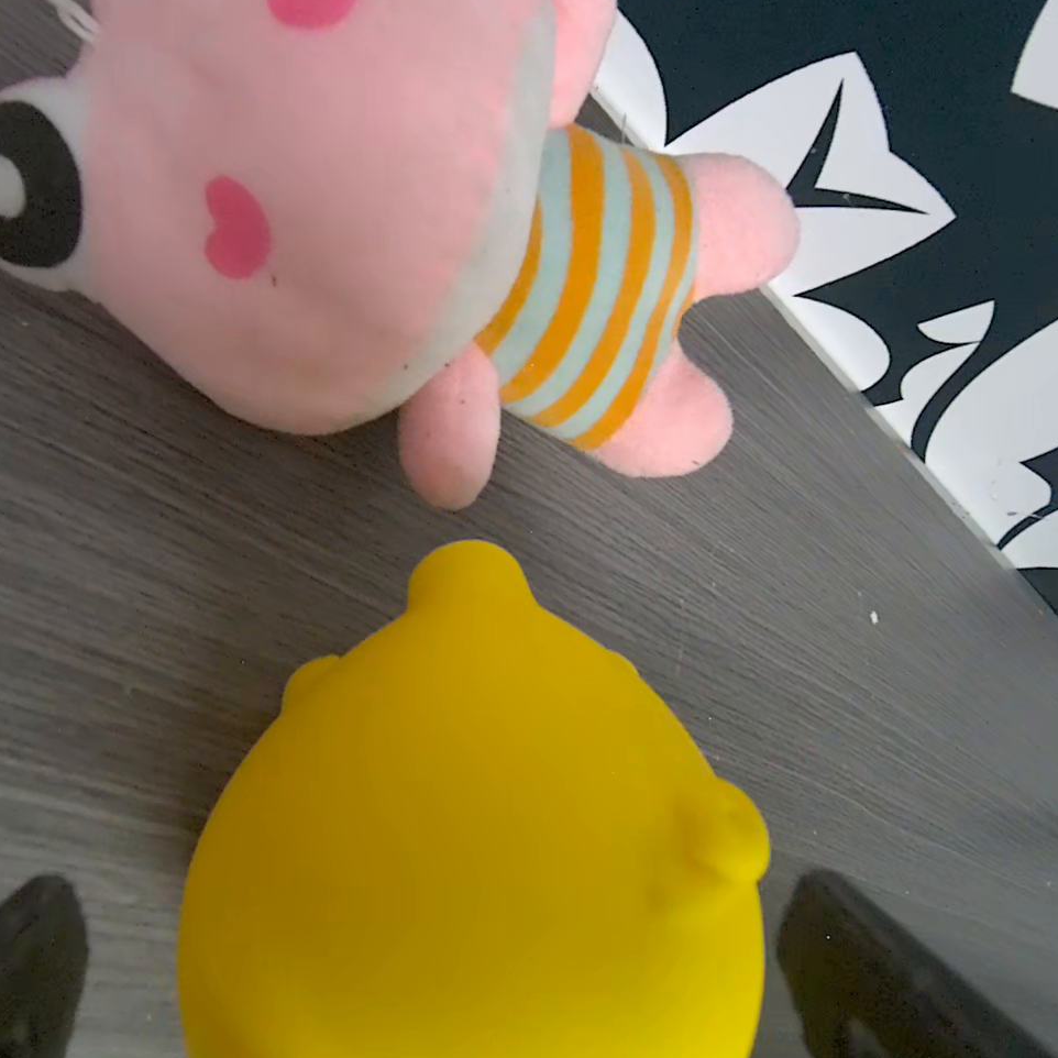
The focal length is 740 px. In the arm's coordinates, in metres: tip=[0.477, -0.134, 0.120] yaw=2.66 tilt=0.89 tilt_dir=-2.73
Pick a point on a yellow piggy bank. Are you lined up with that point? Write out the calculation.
Yellow piggy bank: at (477, 954)
Where the gripper would land if lowered vertically: (300, 863)
Gap right in the image ≈ 0.018 m
Gap up in the image ≈ -0.010 m
Image right, in the arm's axes = (cos(yaw), sin(yaw)) = (cos(2.66), sin(2.66)) = (-0.886, 0.463)
Image up, in the arm's axes = (-sin(yaw), cos(yaw)) = (-0.463, -0.886)
Move = gap right × image right + gap up × image up = 0.018 × (-0.886, 0.463) + (-0.010) × (-0.463, -0.886) = (-0.011, 0.017) m
Target = tip + move = (0.477, -0.134) + (-0.011, 0.017) = (0.466, -0.117) m
Distance to move = √((-0.011)² + 0.017²) = 0.02025 m
Lined up (within 0.02 m)? 0.02025 ≥ 0.02, so no
